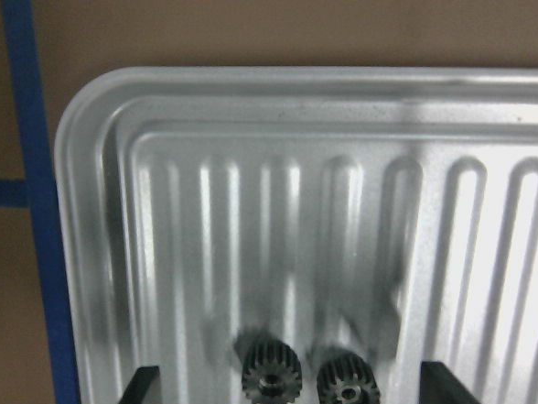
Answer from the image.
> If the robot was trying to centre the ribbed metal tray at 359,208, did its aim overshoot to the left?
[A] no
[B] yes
[B] yes
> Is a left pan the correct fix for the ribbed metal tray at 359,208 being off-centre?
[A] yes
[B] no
[B] no
